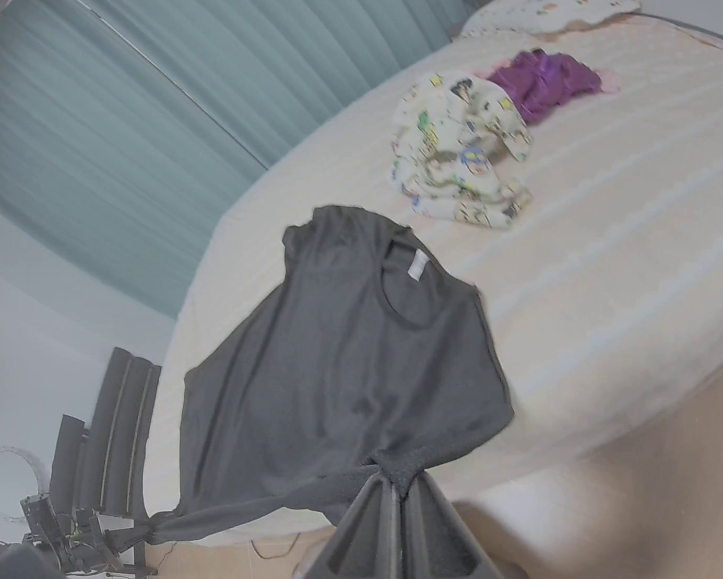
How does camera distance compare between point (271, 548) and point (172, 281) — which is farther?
point (172, 281)

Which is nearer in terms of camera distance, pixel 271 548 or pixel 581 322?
pixel 581 322

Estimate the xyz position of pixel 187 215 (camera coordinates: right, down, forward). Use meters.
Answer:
(-1.239, -0.554, 1.768)

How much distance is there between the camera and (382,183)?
516mm

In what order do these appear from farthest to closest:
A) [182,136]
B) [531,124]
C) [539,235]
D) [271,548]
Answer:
[182,136], [271,548], [531,124], [539,235]

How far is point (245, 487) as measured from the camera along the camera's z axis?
30.6 centimetres

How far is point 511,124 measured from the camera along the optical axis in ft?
1.08

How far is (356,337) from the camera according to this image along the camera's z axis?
1.076ft

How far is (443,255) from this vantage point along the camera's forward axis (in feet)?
1.06

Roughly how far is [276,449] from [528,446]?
0.980ft

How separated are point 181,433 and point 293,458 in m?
0.37

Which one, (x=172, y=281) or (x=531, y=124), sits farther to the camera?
(x=172, y=281)

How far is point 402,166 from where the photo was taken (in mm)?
422

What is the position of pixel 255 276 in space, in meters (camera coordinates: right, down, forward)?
(-0.255, -0.036, 0.643)

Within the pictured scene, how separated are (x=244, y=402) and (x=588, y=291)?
481mm

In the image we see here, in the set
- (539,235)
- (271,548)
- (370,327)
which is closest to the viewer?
(539,235)

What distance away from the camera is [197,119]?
53.34 inches

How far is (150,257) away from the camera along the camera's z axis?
1.92 m

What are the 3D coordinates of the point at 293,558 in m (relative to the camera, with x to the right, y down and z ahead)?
(-0.250, 0.837, 0.600)

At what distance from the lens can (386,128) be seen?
695 mm

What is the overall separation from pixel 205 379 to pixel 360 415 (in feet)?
1.40

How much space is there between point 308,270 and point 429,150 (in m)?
0.27

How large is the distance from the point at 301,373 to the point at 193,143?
1.76m
